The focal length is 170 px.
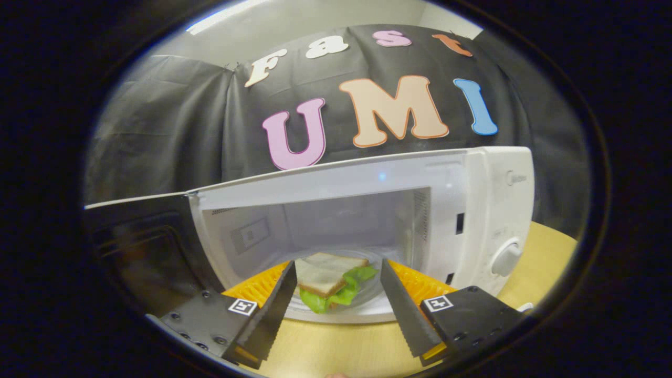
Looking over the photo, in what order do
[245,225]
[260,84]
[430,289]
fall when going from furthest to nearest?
1. [260,84]
2. [245,225]
3. [430,289]

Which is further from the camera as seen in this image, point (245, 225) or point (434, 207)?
point (245, 225)

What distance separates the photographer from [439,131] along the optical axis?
1.591 ft

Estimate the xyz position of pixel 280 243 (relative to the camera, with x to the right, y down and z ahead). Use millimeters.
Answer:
(-156, 154, 418)

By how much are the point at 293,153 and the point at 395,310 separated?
0.645 m

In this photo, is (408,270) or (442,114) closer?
(408,270)

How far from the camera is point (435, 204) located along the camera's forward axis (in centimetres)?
12.8

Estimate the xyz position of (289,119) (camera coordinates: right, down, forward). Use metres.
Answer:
(-0.203, -0.345, 0.620)

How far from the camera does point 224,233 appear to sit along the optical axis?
218 mm

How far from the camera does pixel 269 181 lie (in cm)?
14.7

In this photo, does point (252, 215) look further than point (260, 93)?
No

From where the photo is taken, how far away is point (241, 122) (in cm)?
69.3

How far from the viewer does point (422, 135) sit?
1.653 feet

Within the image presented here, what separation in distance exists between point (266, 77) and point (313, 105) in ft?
1.358

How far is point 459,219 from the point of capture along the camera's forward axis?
123mm

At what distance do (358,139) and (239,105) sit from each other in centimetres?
70.8

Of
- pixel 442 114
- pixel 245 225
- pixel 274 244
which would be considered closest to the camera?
pixel 245 225

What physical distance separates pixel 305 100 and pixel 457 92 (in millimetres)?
643

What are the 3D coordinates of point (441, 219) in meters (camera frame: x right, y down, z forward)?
(0.091, 0.027, 0.128)

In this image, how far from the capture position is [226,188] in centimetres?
15.8

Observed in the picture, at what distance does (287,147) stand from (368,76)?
473mm

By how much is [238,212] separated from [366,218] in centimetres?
30.8

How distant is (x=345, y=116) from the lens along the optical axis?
559mm
